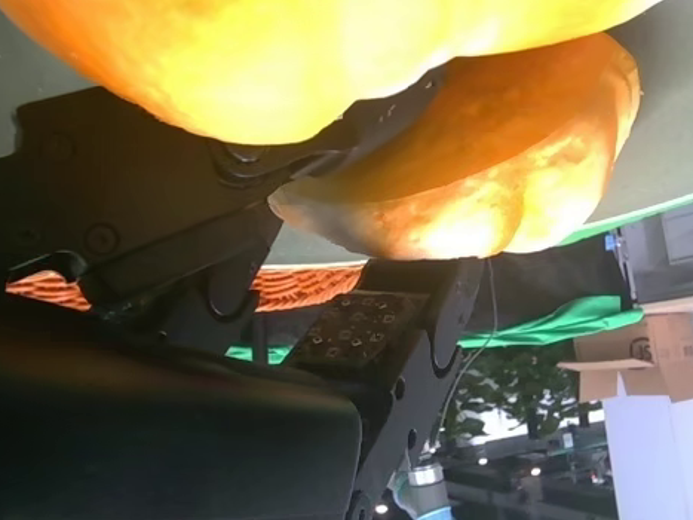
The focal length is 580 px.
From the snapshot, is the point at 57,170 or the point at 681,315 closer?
the point at 57,170

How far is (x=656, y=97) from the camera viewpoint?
0.518 feet

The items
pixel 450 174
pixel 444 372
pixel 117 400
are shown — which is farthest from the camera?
pixel 444 372

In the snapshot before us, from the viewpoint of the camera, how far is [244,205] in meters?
0.108

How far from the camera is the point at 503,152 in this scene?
108mm

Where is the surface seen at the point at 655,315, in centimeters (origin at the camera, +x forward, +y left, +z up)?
(211.6, -116.2, -20.9)

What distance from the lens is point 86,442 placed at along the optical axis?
69 millimetres

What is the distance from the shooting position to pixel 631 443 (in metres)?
2.542

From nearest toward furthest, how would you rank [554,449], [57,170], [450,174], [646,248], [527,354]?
[57,170] → [450,174] → [646,248] → [527,354] → [554,449]

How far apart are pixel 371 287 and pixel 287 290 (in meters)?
0.255

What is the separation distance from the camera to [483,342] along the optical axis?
1.116m

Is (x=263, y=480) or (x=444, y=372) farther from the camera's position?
(x=444, y=372)

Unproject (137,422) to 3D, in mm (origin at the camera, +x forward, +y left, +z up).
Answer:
(73, 26, -20)

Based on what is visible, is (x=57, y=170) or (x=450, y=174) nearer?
(x=57, y=170)

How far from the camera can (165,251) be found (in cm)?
10.3

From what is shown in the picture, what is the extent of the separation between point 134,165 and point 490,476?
20.051 feet

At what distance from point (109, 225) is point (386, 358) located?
0.069 m

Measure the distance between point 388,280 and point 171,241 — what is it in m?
0.079

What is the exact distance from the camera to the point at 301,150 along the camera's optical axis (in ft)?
0.373

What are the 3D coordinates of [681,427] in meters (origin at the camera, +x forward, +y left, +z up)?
(2.314, -1.383, -0.689)

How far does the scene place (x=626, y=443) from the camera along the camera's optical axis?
2.568m

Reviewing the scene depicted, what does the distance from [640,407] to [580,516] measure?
325.5 cm

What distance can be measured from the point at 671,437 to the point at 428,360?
2.687m
